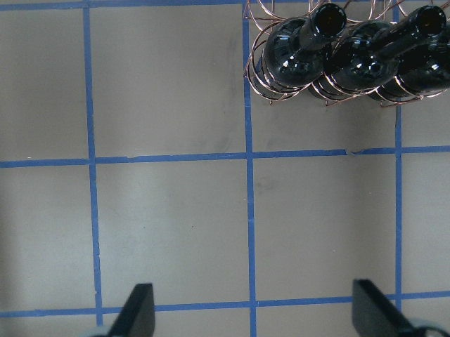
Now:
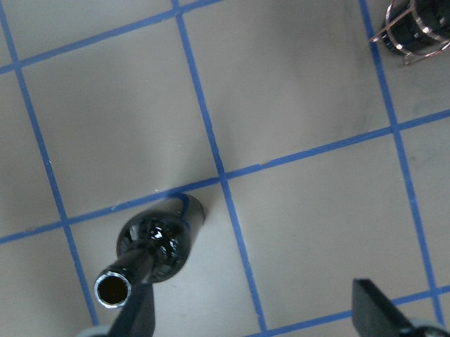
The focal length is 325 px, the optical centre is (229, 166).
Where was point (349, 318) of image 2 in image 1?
[175, 310]
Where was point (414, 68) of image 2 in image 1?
[276, 108]
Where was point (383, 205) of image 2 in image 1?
[225, 218]
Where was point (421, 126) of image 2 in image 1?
[271, 159]
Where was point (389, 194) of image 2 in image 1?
[232, 209]
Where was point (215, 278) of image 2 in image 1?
[64, 249]
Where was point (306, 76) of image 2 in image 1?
[185, 91]
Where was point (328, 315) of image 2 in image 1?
[157, 304]
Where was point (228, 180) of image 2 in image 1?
[96, 165]
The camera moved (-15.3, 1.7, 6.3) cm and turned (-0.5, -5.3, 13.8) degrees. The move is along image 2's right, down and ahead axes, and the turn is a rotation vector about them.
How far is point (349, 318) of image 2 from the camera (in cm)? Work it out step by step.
Match in image 1: (175, 310)
Lens distortion: small
Without the rotation = (175, 310) rotated by (0.5, 5.3, -13.8) degrees = (240, 311)
Shift in x = 240 - 349 = -109 px
Pixels from centre = 240 - 229 = 11 px
Depth = (focal length · move right - pixels from centre · move ahead) / shift = (325 · (-15.3) - 11 · 6.3) / (-109) = (-4972.5 - 69.3) / (-109) = -5041.8 / (-109) = 46.3 cm
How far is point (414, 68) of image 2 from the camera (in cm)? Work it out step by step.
Match in image 1: (276, 108)
Lens distortion: small
Without the rotation = (276, 108) rotated by (0.5, 5.3, -13.8) degrees = (291, 91)
Shift in x = 291 - 414 = -123 px
Pixels from centre = 291 - 229 = 62 px
Depth = (focal length · move right - pixels from centre · move ahead) / shift = (325 · (-15.3) - 62 · 6.3) / (-123) = (-4972.5 - 390.6) / (-123) = -5363.1 / (-123) = 43.6 cm
